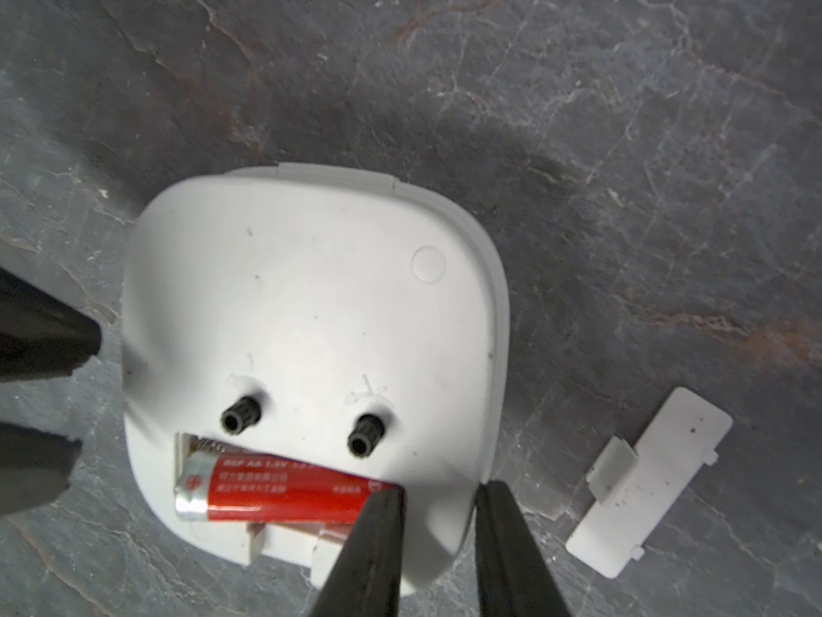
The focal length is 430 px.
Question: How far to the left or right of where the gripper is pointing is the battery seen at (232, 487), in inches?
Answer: left: 1.9

